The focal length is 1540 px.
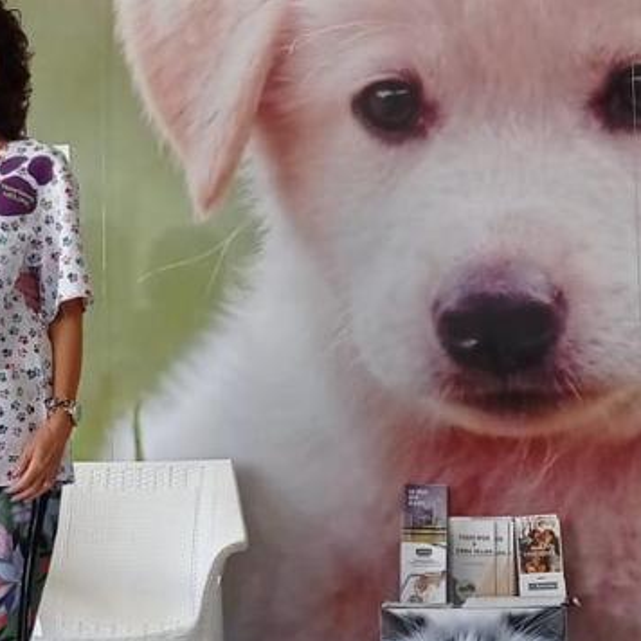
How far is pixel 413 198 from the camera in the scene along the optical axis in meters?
3.61

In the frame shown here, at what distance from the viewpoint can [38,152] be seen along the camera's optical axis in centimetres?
248

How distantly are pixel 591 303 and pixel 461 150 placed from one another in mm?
465

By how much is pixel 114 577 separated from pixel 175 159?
40.7 inches

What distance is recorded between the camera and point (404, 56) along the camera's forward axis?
3654mm

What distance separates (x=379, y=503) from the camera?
11.9 feet

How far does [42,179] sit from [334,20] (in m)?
1.43

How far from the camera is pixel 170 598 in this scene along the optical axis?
138 inches

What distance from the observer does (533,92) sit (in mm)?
3588

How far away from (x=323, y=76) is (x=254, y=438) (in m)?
0.88

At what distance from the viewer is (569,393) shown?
355 centimetres

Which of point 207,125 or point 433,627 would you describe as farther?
point 207,125

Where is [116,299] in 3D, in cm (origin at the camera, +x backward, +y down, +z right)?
(-378, -5, -50)

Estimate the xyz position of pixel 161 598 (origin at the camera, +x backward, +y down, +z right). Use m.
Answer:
(-3.51, 0.64, -0.37)

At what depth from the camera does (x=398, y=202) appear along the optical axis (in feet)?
11.9

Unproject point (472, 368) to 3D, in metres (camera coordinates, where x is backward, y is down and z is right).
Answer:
(-3.58, 0.11, 0.35)

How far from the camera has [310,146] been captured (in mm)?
3718

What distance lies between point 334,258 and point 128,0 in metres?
0.85

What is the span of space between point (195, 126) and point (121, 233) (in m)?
0.32

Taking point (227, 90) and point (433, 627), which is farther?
point (227, 90)
